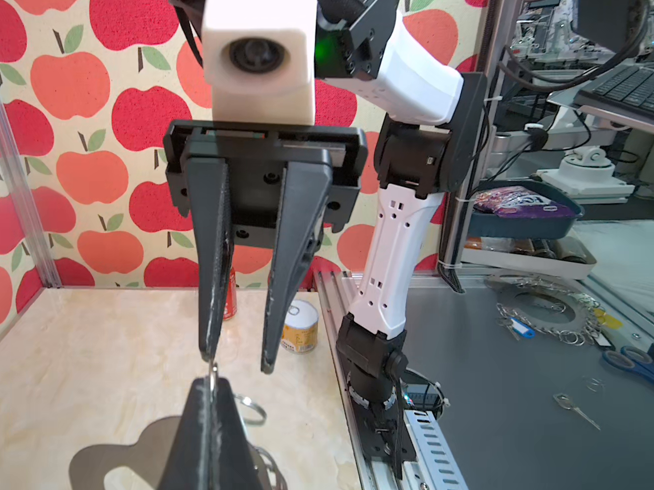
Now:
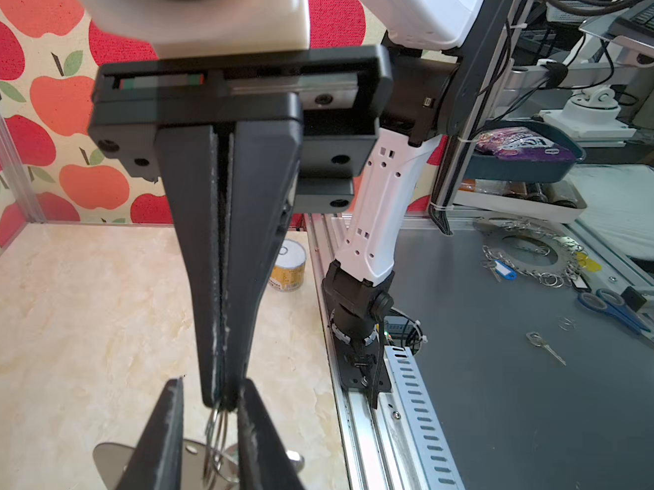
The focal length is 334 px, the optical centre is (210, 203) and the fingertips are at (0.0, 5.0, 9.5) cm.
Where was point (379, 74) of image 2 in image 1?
[359, 145]
